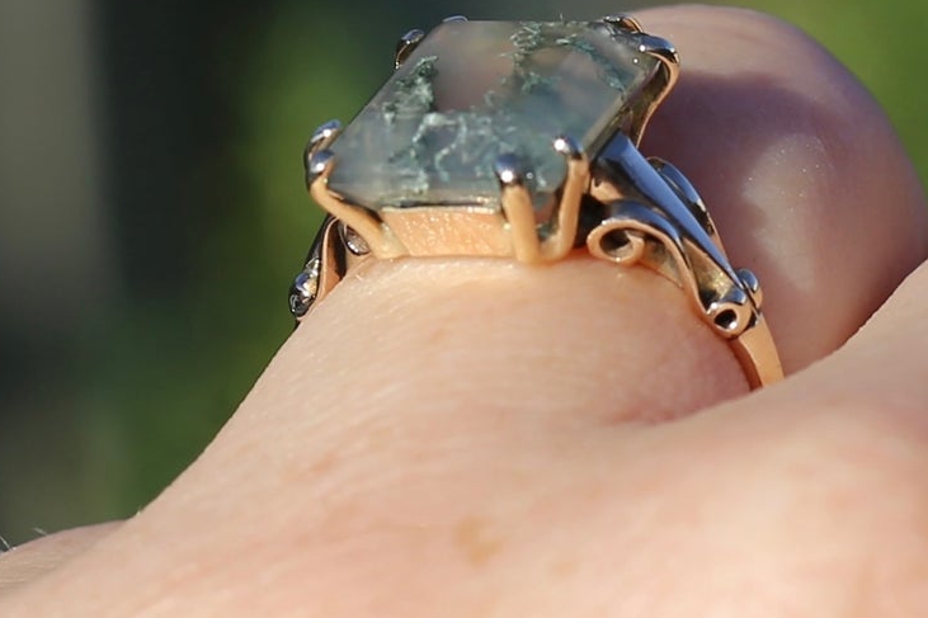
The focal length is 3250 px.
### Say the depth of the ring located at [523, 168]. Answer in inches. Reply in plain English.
From the lens, the ring located at [523, 168] is about 4.9 inches away.

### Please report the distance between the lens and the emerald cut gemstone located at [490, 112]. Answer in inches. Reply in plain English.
From the viewpoint of this photo, the emerald cut gemstone located at [490, 112] is 4.9 inches away.

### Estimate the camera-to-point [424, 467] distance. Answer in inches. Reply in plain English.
Along the camera's viewing axis, point [424, 467] is 4.7 inches out.

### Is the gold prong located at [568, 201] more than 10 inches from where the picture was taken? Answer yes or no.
No.

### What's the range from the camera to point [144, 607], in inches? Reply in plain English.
The distance between the lens and point [144, 607] is 4.7 inches.

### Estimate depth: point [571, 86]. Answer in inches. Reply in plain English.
Along the camera's viewing axis, point [571, 86] is 5.0 inches out.

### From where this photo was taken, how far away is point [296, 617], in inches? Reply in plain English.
Point [296, 617] appears at a camera distance of 4.5 inches.

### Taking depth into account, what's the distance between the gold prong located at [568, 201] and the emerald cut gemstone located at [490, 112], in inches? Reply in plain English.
Between the gold prong located at [568, 201] and the emerald cut gemstone located at [490, 112], the distance is 0.2 inches.

